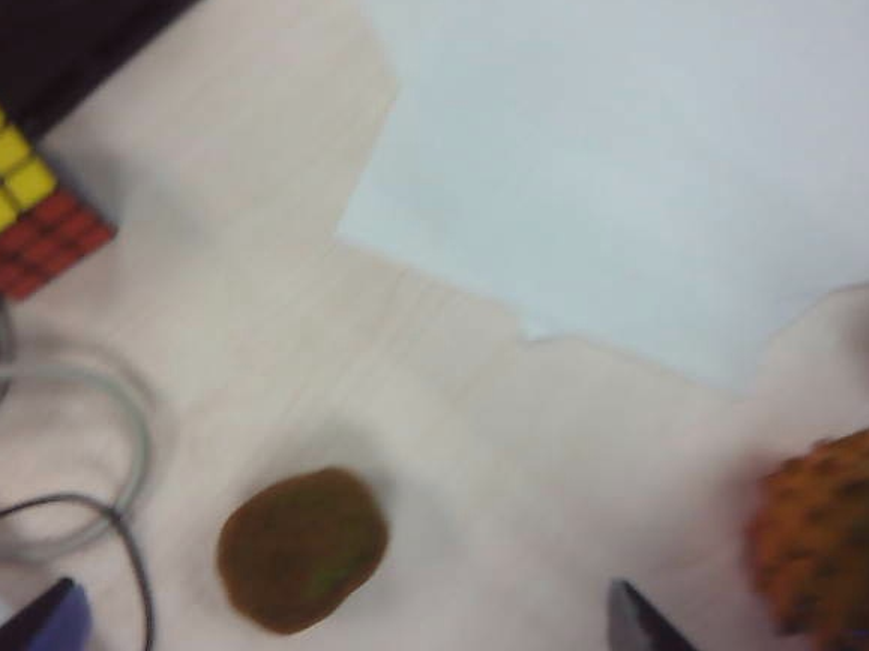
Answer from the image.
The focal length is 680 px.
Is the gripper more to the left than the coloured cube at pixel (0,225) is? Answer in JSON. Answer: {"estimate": false}
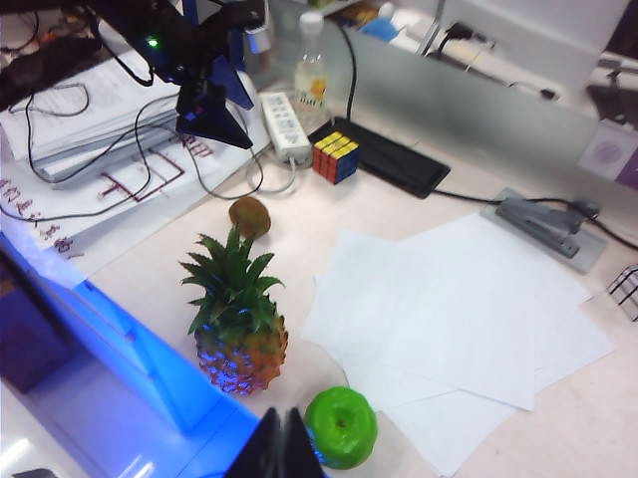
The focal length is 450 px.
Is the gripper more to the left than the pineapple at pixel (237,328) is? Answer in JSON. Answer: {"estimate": false}
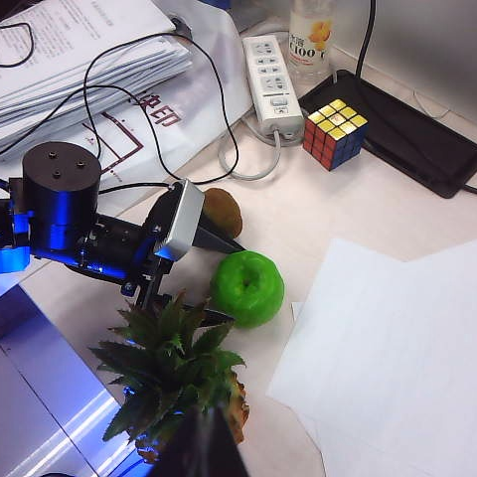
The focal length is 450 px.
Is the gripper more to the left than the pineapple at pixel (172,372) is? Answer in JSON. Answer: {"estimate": false}
